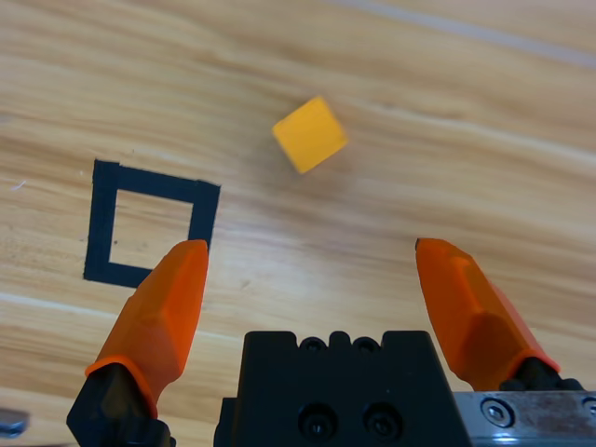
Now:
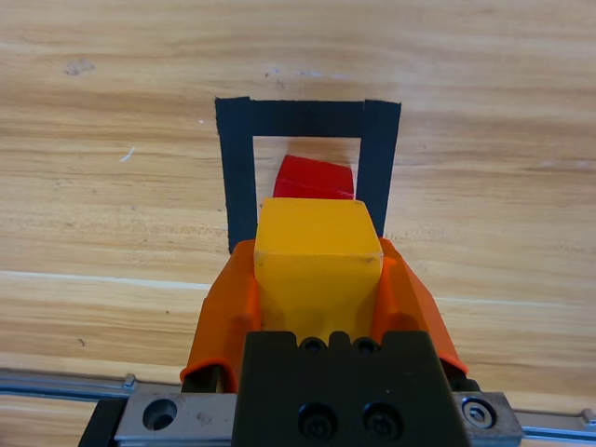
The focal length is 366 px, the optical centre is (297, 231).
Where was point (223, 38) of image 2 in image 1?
[108, 123]
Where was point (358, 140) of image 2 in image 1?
[191, 205]
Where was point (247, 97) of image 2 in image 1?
[117, 163]
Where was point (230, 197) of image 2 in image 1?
[92, 232]
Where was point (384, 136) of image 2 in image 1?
[208, 205]
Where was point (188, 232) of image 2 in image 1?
[52, 255]
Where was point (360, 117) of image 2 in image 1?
[193, 190]
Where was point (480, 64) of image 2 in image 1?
[271, 171]
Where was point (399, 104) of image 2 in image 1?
[219, 187]
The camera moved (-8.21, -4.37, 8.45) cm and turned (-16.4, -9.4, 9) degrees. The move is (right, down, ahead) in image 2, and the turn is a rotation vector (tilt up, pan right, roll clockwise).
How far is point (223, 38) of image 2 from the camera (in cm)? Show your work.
Match in image 1: (108, 123)
Lens distortion: small
With the camera's turn undone = (108, 123) rotated by (16.4, 9.4, -9) degrees = (138, 39)
Parallax in x = 138 − 223 = -85 px
Pixels from centre = 138 − 297 = -159 px
Depth = (focal length × move right − pixels from centre × move ahead) ÷ parallax = (366 × (-8.21) − (-159) × 8.45) ÷ (-85) = (-3004.86 − (-1343.55)) ÷ (-85) = -1661.31 ÷ (-85) = 19.5 cm
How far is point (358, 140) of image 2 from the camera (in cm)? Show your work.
Match in image 1: (191, 205)
Lens distortion: small
With the camera's turn undone = (191, 205) rotated by (16.4, 9.4, -9) degrees = (239, 111)
Parallax in x = 239 − 358 = -119 px
Pixels from centre = 239 − 297 = -58 px
Depth = (focal length × move right − pixels from centre × move ahead) ÷ parallax = (366 × (-8.21) − (-58) × 8.45) ÷ (-119) = (-3004.86 − (-490.1)) ÷ (-119) = -2514.76 ÷ (-119) = 21.1 cm
